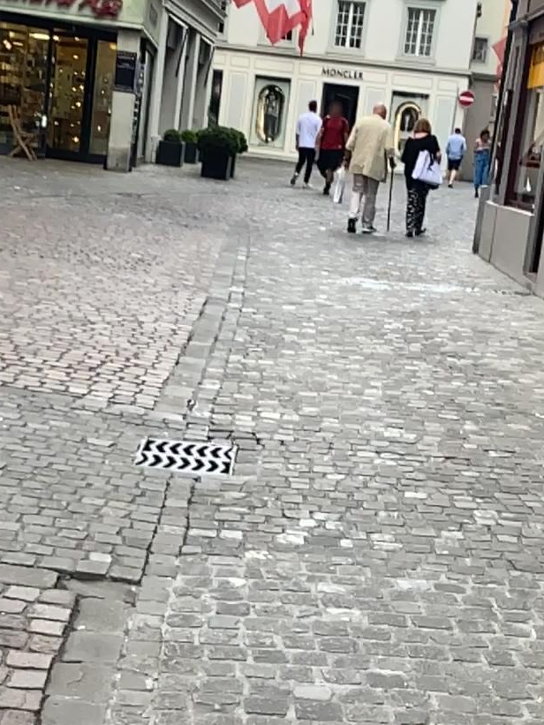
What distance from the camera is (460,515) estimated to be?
4897 millimetres

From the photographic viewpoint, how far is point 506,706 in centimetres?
338

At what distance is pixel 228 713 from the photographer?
10.5 ft

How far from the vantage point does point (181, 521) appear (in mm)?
4597
